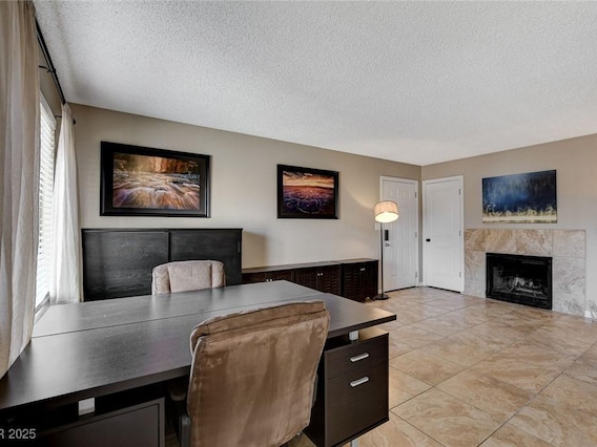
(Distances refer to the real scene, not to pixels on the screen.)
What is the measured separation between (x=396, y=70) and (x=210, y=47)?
55.9 inches

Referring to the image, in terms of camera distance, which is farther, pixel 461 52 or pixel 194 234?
pixel 194 234

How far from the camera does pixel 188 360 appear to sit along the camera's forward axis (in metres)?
1.18

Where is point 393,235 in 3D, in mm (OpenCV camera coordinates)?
(1825, 231, 5831)

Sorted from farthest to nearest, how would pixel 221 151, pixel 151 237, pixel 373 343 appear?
pixel 221 151, pixel 151 237, pixel 373 343

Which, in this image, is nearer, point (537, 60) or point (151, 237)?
point (537, 60)

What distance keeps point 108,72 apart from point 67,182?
1.00 metres

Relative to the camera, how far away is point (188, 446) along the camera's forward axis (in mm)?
1154

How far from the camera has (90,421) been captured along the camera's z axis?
1022 millimetres

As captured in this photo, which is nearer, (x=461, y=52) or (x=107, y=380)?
(x=107, y=380)

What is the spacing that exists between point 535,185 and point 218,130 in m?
4.76

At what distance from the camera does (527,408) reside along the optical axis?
207 centimetres

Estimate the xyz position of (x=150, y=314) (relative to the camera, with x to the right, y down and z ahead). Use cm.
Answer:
(-82, 51, 177)

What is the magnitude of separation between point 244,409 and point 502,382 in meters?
2.32

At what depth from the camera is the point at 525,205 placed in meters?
4.72

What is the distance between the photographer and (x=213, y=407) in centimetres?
111

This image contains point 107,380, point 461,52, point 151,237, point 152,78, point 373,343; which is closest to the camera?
point 107,380

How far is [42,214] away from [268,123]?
2.38 m

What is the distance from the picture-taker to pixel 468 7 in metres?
1.73

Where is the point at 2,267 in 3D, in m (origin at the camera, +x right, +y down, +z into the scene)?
(-1.04, 0.15, 1.15)

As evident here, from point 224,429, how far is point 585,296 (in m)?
5.18

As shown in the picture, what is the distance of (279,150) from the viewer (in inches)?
180

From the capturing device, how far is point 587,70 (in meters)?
2.36
